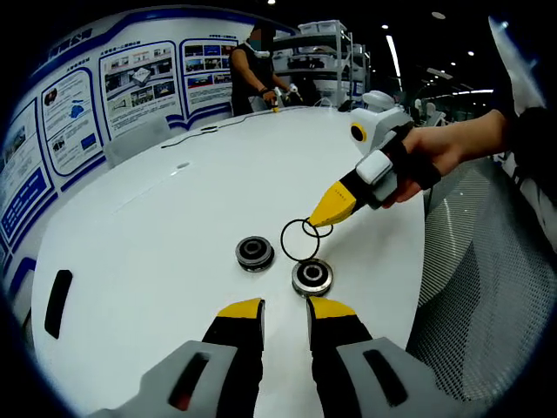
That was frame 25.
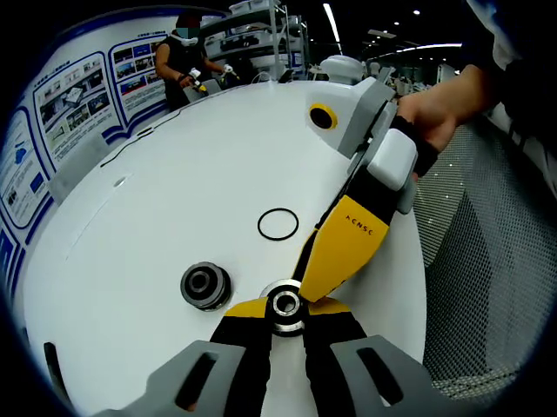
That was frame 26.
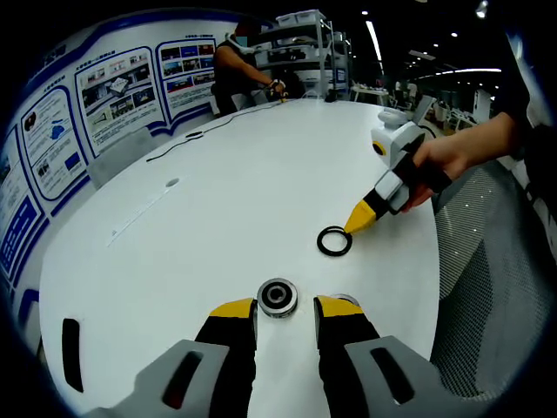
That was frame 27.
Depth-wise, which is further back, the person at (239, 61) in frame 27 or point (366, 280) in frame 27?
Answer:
Seen from the camera, of the person at (239, 61) in frame 27 and point (366, 280) in frame 27 the further one is the person at (239, 61) in frame 27.
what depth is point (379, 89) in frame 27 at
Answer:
From the lens, point (379, 89) in frame 27 is about 3728 mm away.
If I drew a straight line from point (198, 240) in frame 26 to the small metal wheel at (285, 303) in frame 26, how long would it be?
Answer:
In the real scene, point (198, 240) in frame 26 and the small metal wheel at (285, 303) in frame 26 are separated by 121 mm, point to point.
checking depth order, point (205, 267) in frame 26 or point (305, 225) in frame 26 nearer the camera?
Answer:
Between point (205, 267) in frame 26 and point (305, 225) in frame 26, the one closer to the camera is point (205, 267) in frame 26.
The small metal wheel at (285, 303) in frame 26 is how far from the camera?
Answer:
The small metal wheel at (285, 303) in frame 26 is at a depth of 127 mm.
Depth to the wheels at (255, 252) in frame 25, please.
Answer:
The wheels at (255, 252) in frame 25 lies at roughly 199 mm from the camera.
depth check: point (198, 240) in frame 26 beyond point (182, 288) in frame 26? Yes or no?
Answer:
yes
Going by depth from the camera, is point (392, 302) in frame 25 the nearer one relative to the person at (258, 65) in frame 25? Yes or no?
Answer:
yes
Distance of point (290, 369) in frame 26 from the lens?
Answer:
Measured from the camera, point (290, 369) in frame 26 is 99 mm away.
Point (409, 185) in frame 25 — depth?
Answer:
The camera is separated from point (409, 185) in frame 25 by 178 mm.
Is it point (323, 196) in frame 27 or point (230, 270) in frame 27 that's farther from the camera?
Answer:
Of point (323, 196) in frame 27 and point (230, 270) in frame 27, the one with the larger depth is point (323, 196) in frame 27.
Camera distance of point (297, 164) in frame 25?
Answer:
The distance between the camera and point (297, 164) in frame 25 comes out to 430 mm.
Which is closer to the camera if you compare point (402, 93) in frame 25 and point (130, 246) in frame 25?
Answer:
Between point (402, 93) in frame 25 and point (130, 246) in frame 25, the lens is nearest to point (130, 246) in frame 25.
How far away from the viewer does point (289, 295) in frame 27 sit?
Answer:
The distance between the lens and point (289, 295) in frame 27 is 177 mm.
